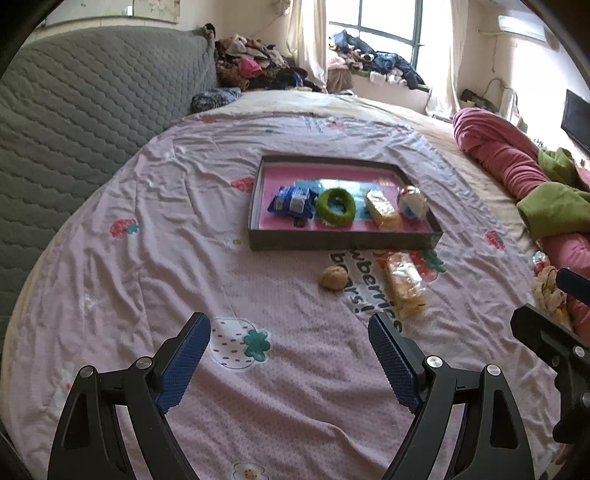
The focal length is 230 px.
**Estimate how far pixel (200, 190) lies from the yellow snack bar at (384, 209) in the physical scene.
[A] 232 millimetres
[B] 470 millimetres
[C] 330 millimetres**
C

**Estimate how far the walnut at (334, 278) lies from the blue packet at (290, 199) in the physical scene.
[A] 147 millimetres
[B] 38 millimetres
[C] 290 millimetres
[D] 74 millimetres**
A

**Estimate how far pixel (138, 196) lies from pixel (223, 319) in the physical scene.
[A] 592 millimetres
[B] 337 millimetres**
B

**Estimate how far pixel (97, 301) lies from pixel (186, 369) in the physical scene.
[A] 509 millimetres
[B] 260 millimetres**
B

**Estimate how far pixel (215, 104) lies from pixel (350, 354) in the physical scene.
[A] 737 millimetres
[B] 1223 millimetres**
B

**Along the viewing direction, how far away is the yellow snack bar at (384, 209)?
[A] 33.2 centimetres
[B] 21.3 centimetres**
A

